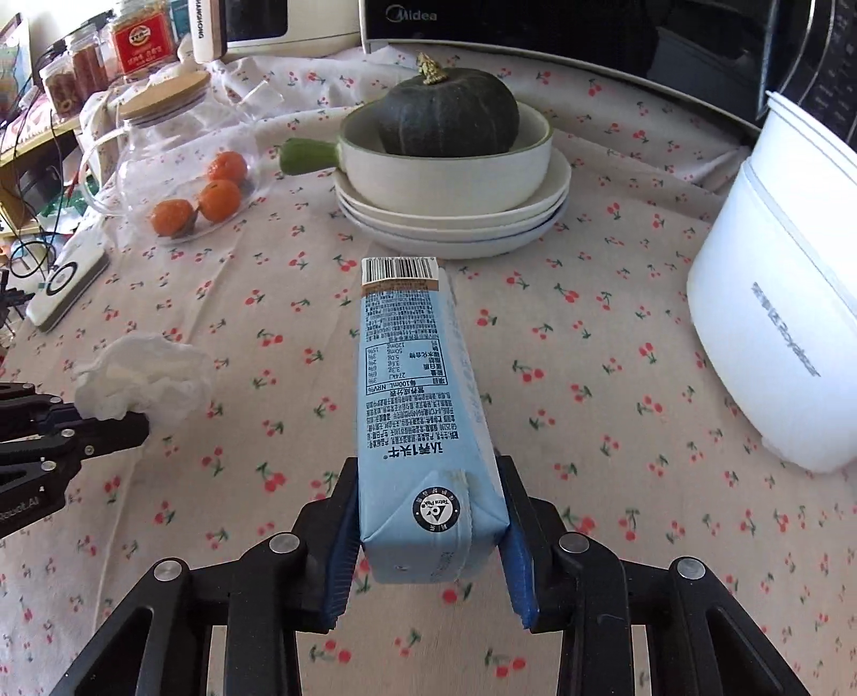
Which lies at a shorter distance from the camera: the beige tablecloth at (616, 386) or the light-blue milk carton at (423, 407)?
The light-blue milk carton.
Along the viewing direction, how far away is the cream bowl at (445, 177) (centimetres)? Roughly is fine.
21 centimetres.
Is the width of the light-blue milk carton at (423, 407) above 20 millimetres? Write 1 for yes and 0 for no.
1
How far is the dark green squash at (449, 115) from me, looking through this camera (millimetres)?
211 millimetres.
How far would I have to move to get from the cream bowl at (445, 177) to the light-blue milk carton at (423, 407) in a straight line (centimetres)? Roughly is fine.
16 centimetres.
